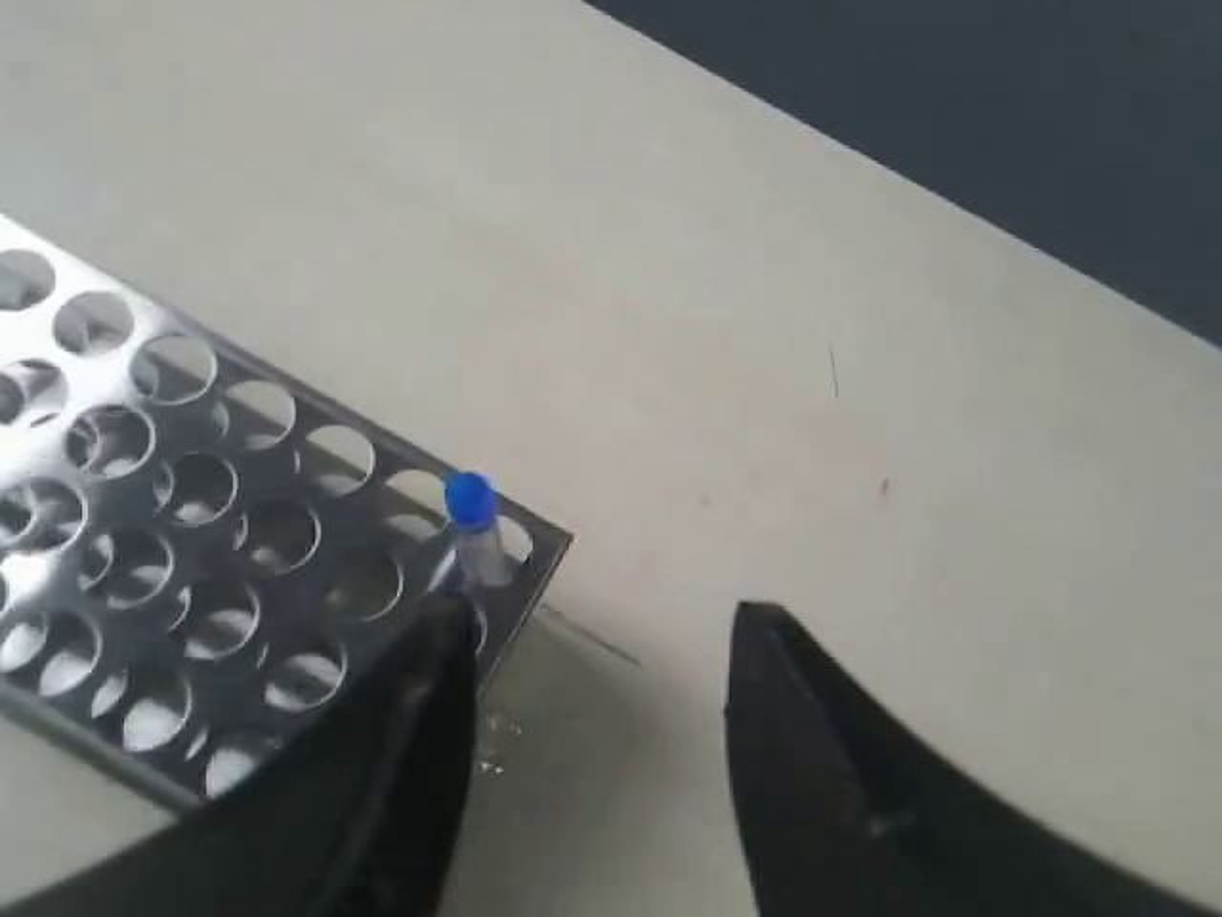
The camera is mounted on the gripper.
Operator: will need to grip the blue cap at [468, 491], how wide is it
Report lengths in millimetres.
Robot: I'd estimate 13 mm.
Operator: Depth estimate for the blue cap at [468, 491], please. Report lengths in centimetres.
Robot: Depth: 23 cm.
